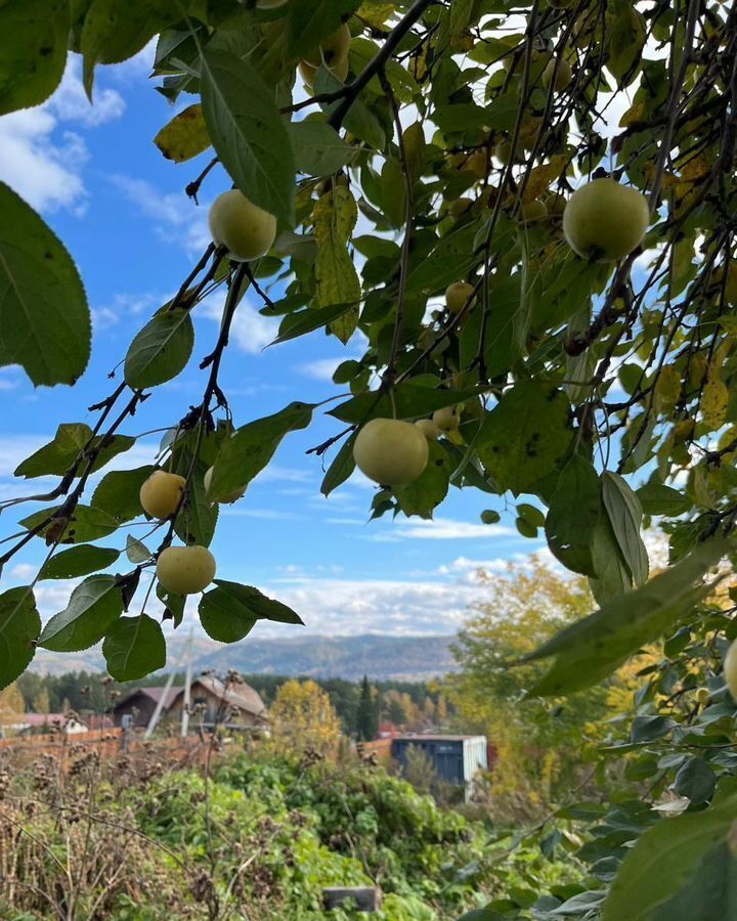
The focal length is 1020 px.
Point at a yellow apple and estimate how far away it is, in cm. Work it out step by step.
Position in the image: (605, 220)
Opposite edges: (565, 236), (647, 204)
Size in the image = sqrt((647 - 565)^2 + (236 - 204)^2) = 88 px
Real size ≈ 3.7 cm
Distance from the camera = focal length * real size / size in the image = 1020 * 3.7 / 88 = 42.9 cm
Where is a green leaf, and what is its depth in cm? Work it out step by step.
Position in the image: (624, 623)
Opposite edges: (532, 691), (725, 550)
Size in the image = sqrt((725 - 532)^2 + (691 - 550)^2) = 239 px
Real size ≈ 9.0 cm
Distance from the camera = focal length * real size / size in the image = 1020 * 9.0 / 239 = 38.4 cm
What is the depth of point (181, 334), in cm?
45.2
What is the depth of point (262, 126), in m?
0.403
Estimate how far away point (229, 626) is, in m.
0.456
